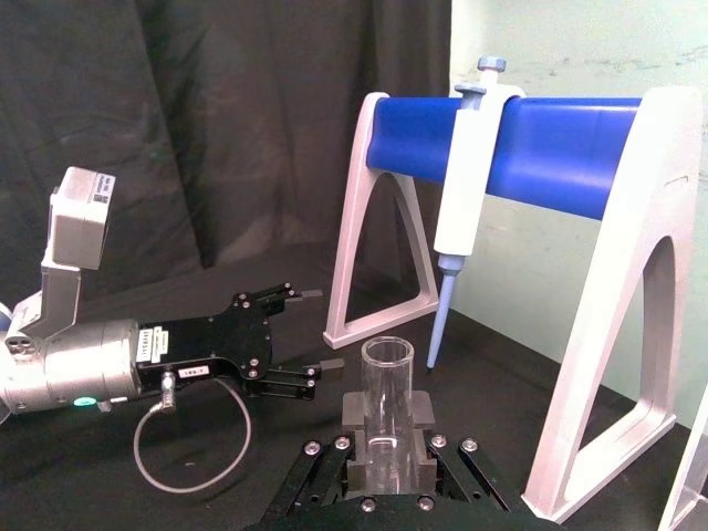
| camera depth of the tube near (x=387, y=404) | 141 mm |
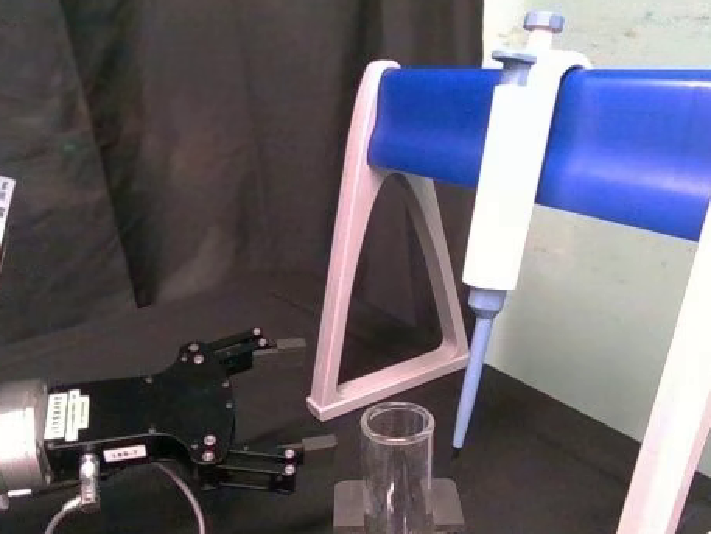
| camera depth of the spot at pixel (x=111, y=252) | 707 mm |
